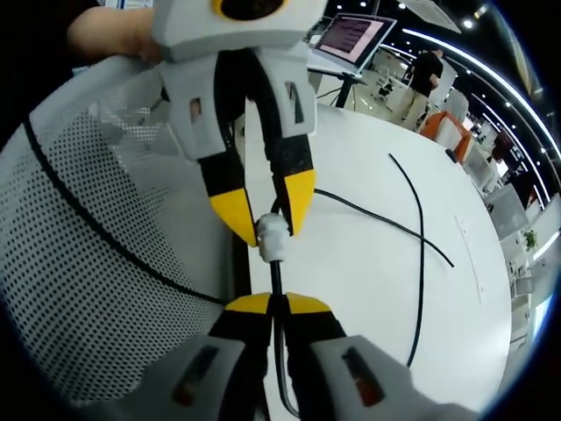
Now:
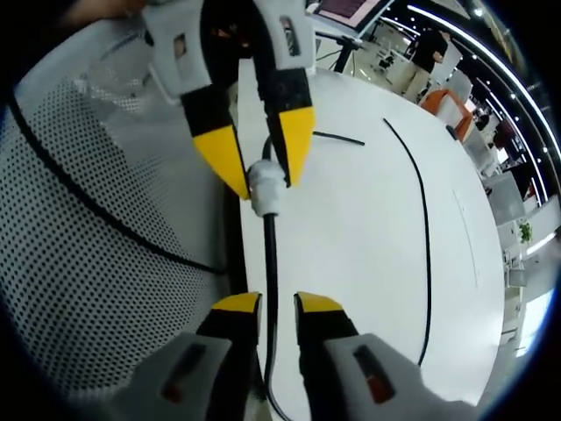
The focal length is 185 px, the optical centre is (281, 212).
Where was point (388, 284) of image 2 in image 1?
[389, 313]
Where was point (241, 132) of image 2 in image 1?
[249, 172]
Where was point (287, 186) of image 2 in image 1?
[291, 235]
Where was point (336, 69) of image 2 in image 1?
[337, 104]
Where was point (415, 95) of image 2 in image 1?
[415, 120]
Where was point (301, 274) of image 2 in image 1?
hidden
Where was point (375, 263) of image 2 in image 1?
[376, 295]
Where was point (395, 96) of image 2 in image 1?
[397, 127]
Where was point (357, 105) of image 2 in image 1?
[358, 141]
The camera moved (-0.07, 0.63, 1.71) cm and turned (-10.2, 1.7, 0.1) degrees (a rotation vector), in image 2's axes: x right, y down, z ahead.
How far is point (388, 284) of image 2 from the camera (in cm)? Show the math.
Match in image 1: (389, 313)
Lens distortion: too large to triangulate
Depth ≈ 21.0 cm
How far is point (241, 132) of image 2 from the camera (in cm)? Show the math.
Match in image 1: (249, 172)
Lens distortion: too large to triangulate
Depth ≈ 26.0 cm
